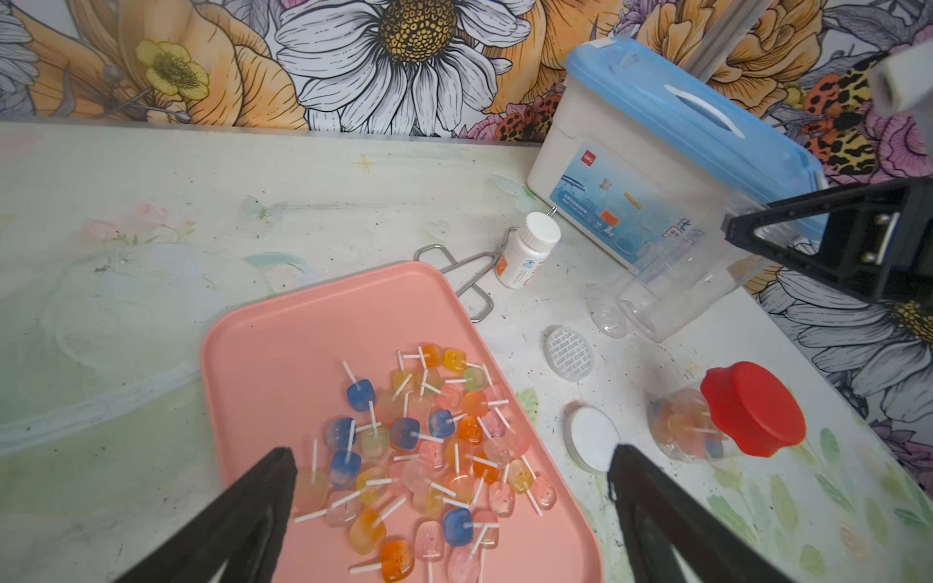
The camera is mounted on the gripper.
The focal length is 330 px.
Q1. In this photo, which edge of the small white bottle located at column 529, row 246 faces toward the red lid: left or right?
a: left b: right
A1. b: right

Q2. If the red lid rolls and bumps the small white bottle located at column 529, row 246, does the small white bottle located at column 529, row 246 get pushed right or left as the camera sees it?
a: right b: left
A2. b: left

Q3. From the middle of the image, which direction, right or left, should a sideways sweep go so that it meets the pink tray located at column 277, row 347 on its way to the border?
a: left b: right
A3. a: left

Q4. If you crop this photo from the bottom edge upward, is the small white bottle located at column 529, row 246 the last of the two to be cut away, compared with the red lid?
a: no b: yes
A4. b: yes

